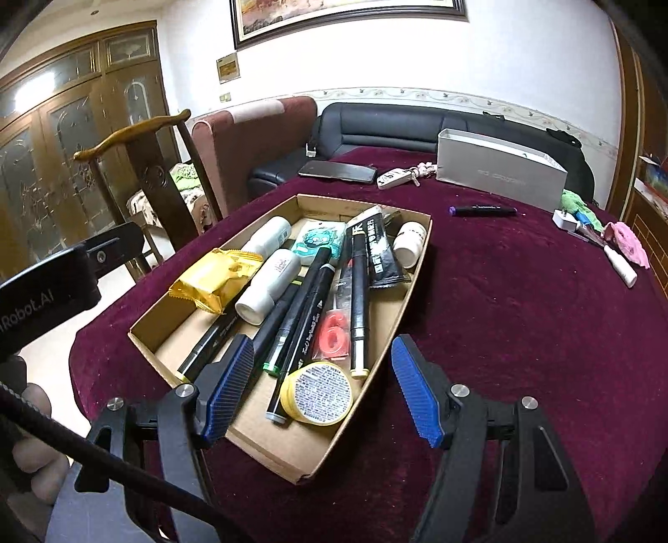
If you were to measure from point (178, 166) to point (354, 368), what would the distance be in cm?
276.3

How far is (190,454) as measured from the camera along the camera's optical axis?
0.046 metres

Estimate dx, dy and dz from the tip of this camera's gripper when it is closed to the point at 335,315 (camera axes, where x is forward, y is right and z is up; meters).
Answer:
(0.084, 0.011, 0.002)

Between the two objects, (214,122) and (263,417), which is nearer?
(263,417)

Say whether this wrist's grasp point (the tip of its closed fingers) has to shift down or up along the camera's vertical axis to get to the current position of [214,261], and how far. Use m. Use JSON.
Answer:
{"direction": "up", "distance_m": 0.049}

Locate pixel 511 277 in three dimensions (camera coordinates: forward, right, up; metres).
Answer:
(0.248, 0.229, -0.003)

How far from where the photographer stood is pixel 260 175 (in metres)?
1.326

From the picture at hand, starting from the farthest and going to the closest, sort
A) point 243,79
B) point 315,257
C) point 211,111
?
point 211,111 > point 243,79 > point 315,257

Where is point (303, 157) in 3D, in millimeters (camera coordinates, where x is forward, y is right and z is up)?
(1488, -111, 733)

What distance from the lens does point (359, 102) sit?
1.495 m

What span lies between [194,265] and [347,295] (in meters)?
0.145

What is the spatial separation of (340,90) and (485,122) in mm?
1015

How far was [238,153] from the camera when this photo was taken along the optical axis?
4.067ft

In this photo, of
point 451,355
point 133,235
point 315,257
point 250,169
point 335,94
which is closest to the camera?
point 133,235

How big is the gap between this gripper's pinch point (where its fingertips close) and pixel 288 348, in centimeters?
7.4

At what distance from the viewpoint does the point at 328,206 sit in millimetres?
355

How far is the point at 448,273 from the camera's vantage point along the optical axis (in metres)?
0.267

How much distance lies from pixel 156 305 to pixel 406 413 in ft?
0.784

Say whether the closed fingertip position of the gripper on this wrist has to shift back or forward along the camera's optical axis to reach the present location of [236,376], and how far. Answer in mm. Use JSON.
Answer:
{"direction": "back", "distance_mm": 42}

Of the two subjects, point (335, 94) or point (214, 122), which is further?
point (335, 94)

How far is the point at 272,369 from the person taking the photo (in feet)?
0.594

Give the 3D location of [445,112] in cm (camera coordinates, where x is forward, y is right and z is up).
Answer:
(115.6, 72.9, 94.6)

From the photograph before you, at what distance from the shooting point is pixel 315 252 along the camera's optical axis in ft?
0.923

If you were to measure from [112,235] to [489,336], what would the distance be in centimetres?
28.4

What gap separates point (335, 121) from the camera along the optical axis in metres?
1.441

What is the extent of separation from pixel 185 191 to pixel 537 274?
2028 mm
